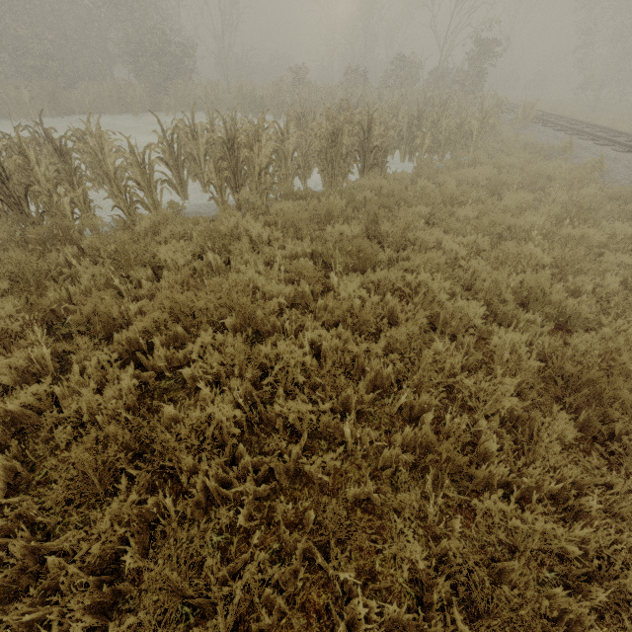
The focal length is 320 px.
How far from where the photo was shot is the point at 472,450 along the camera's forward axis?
10.0 feet

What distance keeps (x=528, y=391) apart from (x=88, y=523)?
437 cm

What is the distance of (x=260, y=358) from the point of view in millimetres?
3369

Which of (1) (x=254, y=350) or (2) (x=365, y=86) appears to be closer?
(1) (x=254, y=350)

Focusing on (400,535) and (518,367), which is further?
(518,367)

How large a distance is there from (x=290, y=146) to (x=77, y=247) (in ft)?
17.9

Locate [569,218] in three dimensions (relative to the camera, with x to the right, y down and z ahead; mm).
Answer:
(5401, -2074, 6738)

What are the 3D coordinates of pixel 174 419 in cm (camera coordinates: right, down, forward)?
(-137, 100, 306)

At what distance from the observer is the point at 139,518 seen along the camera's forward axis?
237 centimetres

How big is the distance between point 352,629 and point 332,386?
5.92ft

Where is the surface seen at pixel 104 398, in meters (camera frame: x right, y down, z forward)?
(-2.03, 0.79, 3.03)

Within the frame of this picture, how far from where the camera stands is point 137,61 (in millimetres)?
20359

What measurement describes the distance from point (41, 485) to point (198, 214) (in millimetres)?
6200

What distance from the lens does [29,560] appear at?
7.26ft

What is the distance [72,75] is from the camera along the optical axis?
2047 cm

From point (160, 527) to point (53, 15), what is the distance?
3003cm

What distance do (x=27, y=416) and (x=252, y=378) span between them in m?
2.16

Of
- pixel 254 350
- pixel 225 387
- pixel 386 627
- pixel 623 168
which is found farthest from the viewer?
pixel 623 168

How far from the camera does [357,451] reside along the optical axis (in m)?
2.91

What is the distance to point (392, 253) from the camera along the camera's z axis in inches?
225

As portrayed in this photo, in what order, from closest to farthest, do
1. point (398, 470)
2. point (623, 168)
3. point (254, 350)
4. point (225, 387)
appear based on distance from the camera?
point (398, 470)
point (225, 387)
point (254, 350)
point (623, 168)

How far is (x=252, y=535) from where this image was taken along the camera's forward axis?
248cm

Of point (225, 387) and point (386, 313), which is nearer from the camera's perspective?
point (225, 387)
